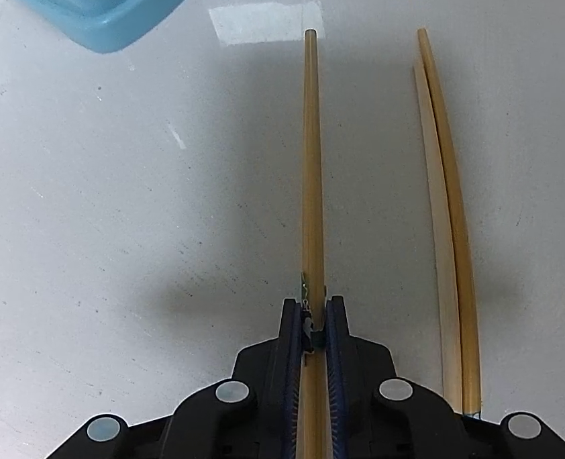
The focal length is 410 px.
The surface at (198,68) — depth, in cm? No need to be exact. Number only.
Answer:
17
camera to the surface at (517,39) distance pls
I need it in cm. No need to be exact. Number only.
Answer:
17
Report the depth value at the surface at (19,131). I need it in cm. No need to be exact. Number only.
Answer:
17
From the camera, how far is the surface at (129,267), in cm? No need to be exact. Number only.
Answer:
15
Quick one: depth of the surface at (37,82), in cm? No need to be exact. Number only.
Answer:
17
